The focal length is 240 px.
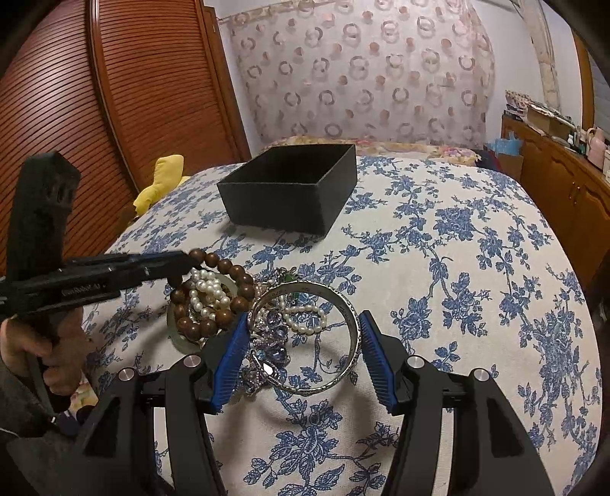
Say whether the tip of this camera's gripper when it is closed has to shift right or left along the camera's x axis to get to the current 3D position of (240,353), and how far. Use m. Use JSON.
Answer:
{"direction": "left", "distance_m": 0.029}

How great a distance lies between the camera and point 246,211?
25.7cm

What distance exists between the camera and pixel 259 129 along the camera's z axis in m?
2.132

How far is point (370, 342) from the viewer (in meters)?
0.095

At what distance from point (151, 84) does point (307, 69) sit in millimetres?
1462

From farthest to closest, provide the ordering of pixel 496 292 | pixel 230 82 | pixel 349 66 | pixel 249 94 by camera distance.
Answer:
pixel 249 94 → pixel 230 82 → pixel 349 66 → pixel 496 292

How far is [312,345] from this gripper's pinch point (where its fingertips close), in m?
0.031

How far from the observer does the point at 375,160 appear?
36.4cm

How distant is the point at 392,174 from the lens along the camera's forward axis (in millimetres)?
316

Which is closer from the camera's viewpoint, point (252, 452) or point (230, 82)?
point (252, 452)

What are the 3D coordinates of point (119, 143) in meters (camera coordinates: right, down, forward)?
(-0.716, -0.441, 0.616)

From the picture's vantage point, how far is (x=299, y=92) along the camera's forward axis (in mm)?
1752

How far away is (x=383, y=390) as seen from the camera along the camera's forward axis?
0.236 feet

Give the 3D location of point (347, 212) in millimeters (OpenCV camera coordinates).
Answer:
(49, -51, 260)

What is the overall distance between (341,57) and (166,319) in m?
2.184

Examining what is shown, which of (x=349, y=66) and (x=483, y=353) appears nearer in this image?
(x=483, y=353)

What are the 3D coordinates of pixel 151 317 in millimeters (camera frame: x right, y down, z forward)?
(-151, 59, 192)

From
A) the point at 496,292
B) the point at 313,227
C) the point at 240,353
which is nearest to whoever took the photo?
the point at 240,353

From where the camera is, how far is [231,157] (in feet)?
4.304

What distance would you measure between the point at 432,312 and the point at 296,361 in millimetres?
101

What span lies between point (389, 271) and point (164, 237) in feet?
1.000

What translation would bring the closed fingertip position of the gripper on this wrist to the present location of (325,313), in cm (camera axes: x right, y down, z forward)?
(1.5, 0.4, 3.8)

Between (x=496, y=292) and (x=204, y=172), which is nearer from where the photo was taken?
(x=496, y=292)

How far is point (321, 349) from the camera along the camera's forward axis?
5.80 inches

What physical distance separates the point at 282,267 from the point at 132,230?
1.135 ft

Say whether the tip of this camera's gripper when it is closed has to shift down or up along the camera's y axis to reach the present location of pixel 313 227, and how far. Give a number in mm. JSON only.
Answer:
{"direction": "up", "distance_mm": 66}

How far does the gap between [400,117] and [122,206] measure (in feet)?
6.823
